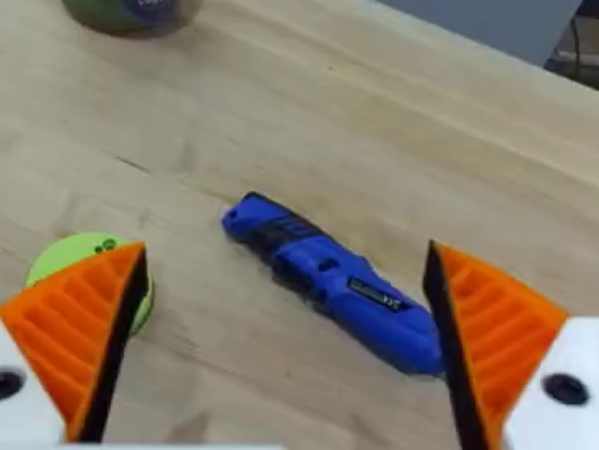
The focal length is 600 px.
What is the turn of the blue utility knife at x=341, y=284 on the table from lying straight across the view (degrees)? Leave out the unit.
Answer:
39
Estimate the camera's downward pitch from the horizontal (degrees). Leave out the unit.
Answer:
61
